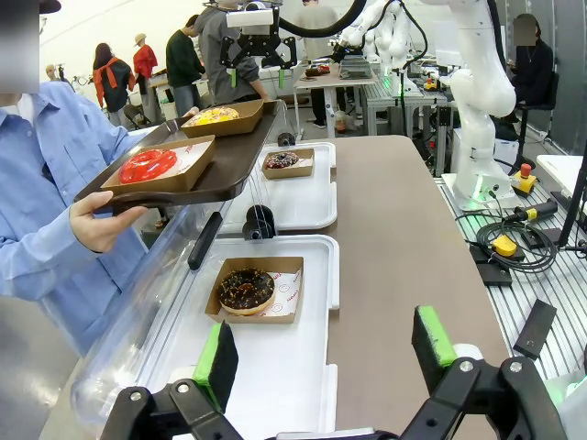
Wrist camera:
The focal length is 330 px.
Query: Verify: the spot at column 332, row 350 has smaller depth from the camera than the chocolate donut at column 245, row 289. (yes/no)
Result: yes
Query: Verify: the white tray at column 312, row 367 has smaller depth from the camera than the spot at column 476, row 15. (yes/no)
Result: yes
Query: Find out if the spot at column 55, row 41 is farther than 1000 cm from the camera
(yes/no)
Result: no
